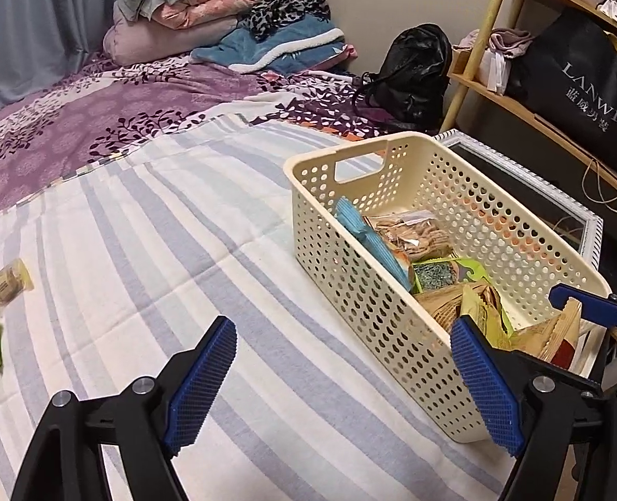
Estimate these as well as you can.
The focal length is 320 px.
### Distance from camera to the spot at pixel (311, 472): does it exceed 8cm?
yes

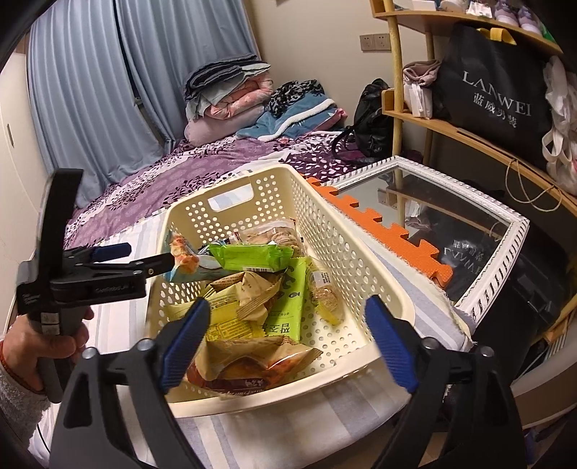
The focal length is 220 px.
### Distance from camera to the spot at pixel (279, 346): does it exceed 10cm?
yes

